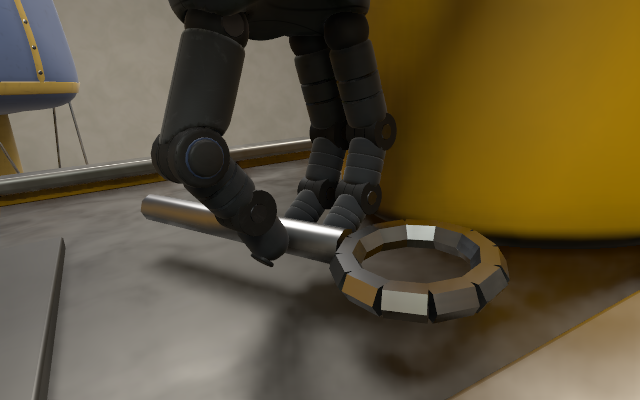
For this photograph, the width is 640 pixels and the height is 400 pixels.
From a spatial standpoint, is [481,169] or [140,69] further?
[140,69]

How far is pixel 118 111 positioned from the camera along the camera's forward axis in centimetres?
573.5

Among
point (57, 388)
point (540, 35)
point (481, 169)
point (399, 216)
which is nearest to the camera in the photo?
point (57, 388)

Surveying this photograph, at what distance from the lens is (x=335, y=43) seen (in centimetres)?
21.5

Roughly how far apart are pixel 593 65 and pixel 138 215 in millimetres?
415

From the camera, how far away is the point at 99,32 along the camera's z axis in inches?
214.05

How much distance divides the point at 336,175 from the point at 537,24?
0.468ft

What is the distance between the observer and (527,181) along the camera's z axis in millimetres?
241

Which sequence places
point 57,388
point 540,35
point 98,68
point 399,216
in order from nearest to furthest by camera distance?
point 57,388 < point 540,35 < point 399,216 < point 98,68

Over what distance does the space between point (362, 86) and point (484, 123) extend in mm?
82

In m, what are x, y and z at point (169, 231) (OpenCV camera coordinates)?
(-0.139, 0.029, 0.363)

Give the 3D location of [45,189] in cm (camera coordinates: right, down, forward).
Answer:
(-37.3, -1.4, 53.3)

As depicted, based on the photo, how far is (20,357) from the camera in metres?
0.170

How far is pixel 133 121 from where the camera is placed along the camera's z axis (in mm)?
5854

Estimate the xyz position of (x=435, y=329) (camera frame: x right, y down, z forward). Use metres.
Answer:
(0.055, 0.062, 0.188)

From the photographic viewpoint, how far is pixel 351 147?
24.3 centimetres

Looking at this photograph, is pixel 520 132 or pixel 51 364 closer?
pixel 51 364

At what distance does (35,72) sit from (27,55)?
37mm

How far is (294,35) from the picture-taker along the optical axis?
0.751ft

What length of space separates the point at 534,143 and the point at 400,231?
9.8cm

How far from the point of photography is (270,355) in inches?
7.02

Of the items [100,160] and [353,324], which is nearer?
[353,324]

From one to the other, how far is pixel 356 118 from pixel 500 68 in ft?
0.293
